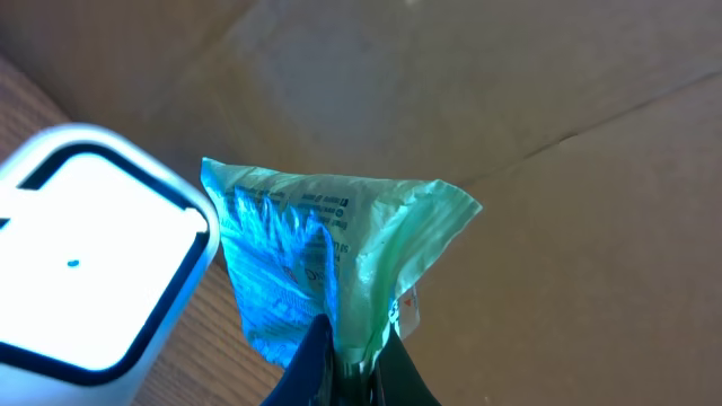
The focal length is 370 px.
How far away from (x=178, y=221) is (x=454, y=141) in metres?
0.14

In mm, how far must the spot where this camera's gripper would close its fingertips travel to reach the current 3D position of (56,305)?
120

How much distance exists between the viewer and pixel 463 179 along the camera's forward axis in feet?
0.68

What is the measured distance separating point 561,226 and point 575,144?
50mm

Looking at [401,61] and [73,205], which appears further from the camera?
[401,61]

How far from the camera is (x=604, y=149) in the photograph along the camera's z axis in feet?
0.59

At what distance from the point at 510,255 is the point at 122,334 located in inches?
8.15

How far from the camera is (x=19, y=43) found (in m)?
0.23

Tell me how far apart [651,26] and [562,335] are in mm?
193

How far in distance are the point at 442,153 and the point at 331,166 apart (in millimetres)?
67

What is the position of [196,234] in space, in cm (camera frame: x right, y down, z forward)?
(-7.7, 1.6, 17.6)

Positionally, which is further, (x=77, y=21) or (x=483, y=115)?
(x=77, y=21)

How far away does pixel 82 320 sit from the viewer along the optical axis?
0.460 feet

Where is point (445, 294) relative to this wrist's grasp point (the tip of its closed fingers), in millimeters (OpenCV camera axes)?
(61, 31, 161)

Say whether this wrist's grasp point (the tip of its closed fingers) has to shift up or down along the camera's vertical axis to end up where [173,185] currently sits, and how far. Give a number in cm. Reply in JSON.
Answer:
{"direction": "up", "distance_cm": 4.2}

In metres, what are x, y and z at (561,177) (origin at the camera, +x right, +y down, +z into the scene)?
(0.107, -0.013, 0.192)

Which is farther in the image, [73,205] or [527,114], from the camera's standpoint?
[527,114]

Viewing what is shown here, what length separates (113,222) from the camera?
154mm

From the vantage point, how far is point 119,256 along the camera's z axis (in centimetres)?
15.3

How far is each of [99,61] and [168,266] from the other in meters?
0.15

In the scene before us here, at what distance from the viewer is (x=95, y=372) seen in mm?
139

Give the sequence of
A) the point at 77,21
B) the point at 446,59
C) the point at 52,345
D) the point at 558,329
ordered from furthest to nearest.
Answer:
the point at 558,329 > the point at 77,21 > the point at 446,59 > the point at 52,345

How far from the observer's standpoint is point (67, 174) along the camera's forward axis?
0.14 meters

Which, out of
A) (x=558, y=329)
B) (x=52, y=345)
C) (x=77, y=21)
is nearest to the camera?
(x=52, y=345)

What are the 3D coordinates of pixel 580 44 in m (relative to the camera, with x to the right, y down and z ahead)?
(0.097, -0.069, 0.158)

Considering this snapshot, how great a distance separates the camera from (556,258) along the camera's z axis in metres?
0.22

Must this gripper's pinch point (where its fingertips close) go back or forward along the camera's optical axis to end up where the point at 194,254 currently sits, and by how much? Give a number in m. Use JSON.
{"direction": "forward", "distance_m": 0.078}
